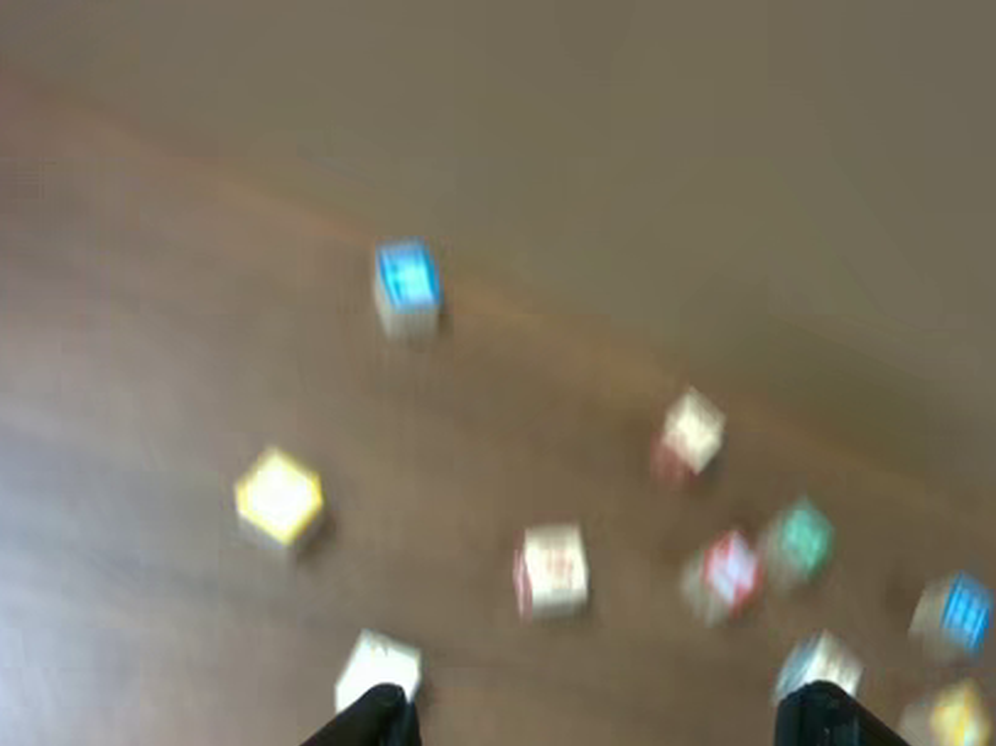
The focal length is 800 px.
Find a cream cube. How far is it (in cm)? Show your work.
Location: (383, 661)
Endpoints: (344, 671), (420, 671)
Size in the image = 420 - 344 = 76 px
Real size: about 3.4 cm
Depth = focal length * real size / size in the image = 800 * 3.4 / 76 = 35.8 cm
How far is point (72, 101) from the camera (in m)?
0.48
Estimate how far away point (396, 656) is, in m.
0.40
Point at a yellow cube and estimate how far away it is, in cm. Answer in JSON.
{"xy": [280, 487], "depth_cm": 39.0}
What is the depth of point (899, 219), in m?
0.40
